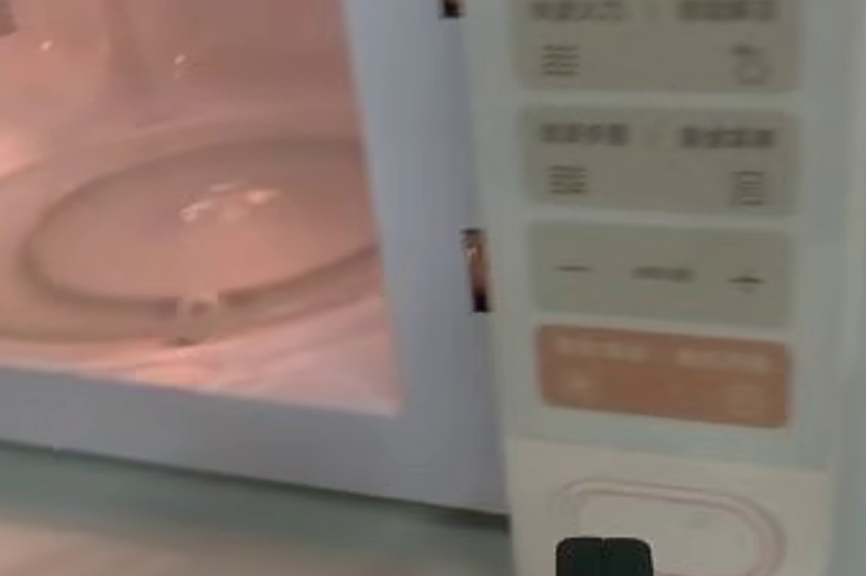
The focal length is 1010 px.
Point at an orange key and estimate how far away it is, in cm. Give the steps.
Position in the image: (662, 377)
Opposite edges: (536, 363), (786, 387)
Span in pixels = √((786 − 536)² + (387 − 363)²) = 251 px
True span ≈ 5.8 cm
Depth = focal length × true span ÷ span in pixels = 1010 × 5.8 ÷ 251 = 23.3 cm
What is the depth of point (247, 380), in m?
0.319
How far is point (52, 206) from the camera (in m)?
0.460
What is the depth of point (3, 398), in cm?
33.9
